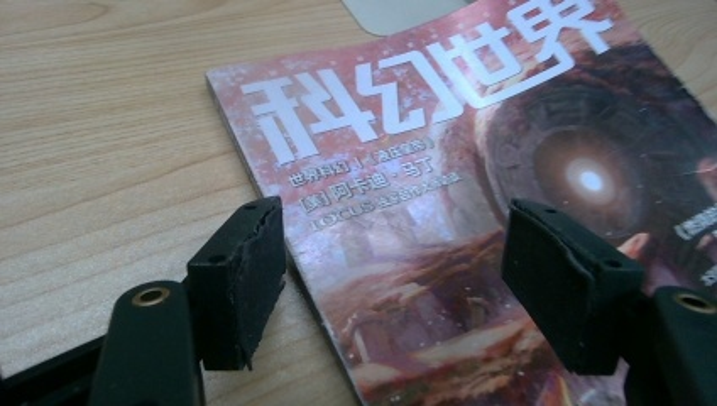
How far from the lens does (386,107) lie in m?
0.150

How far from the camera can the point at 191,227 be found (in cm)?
11.0

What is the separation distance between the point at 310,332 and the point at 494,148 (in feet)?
0.329

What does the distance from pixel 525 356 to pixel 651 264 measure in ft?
0.233

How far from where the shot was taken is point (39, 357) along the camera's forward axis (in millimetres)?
85

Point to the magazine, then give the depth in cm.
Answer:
(440,185), 13.4 cm

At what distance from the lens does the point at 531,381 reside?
10.0 centimetres

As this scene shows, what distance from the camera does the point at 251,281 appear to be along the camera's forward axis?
2.88 inches

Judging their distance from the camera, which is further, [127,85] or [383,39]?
[383,39]

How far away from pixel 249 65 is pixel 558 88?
134 mm

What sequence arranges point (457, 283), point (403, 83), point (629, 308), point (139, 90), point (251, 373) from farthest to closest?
1. point (403, 83)
2. point (139, 90)
3. point (457, 283)
4. point (251, 373)
5. point (629, 308)

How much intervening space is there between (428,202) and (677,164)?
10.9cm

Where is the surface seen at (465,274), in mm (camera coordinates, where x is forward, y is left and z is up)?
(111, -32, -22)

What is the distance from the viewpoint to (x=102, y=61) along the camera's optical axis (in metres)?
0.140

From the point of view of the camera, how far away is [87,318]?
3.59 inches

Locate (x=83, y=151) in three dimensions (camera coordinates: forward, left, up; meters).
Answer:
(0.117, 0.089, 0.017)

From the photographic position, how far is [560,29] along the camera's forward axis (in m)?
0.172

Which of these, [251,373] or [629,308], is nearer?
[629,308]
